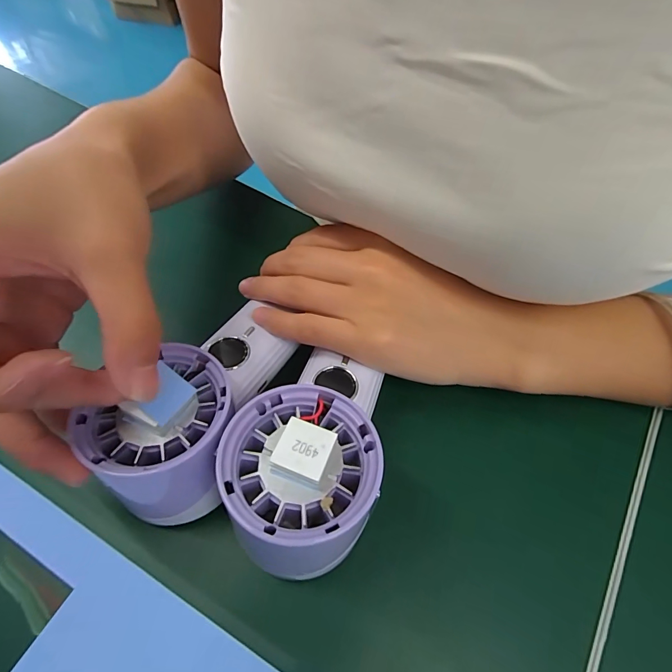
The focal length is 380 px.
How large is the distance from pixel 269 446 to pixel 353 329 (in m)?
0.068

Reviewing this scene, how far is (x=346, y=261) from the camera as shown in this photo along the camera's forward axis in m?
0.197

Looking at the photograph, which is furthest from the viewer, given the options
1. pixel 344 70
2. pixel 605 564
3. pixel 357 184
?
pixel 605 564

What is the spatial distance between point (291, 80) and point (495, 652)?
269mm

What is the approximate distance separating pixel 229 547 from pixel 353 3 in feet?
0.752

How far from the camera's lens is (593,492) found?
0.214m

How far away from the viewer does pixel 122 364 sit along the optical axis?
0.453 feet

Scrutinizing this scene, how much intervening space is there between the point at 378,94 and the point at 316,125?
3.1cm

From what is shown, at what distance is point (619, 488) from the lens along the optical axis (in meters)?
0.209

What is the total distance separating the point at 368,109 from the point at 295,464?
5.35 inches

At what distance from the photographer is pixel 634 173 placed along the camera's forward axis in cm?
12.2

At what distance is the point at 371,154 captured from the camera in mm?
152

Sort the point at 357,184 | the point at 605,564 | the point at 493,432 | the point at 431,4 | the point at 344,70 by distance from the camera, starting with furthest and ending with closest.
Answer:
the point at 493,432 > the point at 605,564 > the point at 357,184 > the point at 344,70 > the point at 431,4

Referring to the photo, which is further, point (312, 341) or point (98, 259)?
point (312, 341)

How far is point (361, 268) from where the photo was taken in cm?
19.3

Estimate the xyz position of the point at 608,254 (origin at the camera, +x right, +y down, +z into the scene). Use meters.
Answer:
(0.102, -0.031, 0.145)

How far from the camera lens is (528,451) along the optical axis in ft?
0.793

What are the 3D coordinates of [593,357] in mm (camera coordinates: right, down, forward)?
(130, 11, 196)

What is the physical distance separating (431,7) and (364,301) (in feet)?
0.367

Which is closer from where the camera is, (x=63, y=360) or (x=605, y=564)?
(x=63, y=360)

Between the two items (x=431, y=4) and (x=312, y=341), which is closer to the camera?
(x=431, y=4)

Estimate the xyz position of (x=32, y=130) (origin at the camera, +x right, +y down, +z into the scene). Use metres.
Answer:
(-0.497, -0.337, 0.619)

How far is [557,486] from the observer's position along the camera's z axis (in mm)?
222
